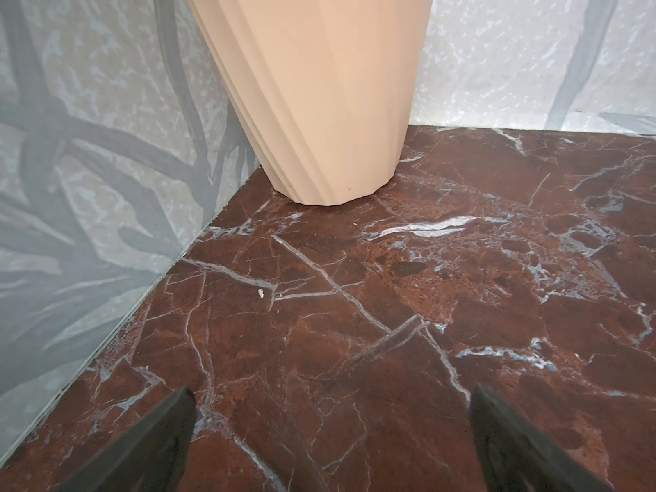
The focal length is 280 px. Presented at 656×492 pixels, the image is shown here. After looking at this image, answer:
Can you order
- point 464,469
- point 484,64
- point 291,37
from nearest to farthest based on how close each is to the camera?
point 464,469 < point 291,37 < point 484,64

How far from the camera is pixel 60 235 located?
0.753 feet

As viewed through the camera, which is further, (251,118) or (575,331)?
(251,118)

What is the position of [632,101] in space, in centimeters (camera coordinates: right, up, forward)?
(35.0, 15.6, 31.3)

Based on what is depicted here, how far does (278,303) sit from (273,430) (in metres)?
0.081

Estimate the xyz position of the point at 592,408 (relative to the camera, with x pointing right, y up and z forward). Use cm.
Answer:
(14.3, -8.2, 14.8)

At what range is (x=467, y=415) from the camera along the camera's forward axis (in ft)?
0.502

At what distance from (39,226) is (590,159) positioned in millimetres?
508

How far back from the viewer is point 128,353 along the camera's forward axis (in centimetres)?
20.5

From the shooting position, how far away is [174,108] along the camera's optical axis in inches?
11.97

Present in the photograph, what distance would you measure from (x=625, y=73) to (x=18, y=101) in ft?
1.850

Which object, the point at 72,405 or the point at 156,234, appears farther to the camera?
the point at 156,234

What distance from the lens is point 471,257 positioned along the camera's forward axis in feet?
0.728

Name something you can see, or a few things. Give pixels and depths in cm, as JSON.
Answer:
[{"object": "peach ribbed flowerpot", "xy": [321, 98], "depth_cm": 19.5}]

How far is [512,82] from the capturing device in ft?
1.120

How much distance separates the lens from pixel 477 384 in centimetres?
16.2

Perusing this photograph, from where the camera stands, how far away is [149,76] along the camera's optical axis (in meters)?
0.275

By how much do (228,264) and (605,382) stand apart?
271mm
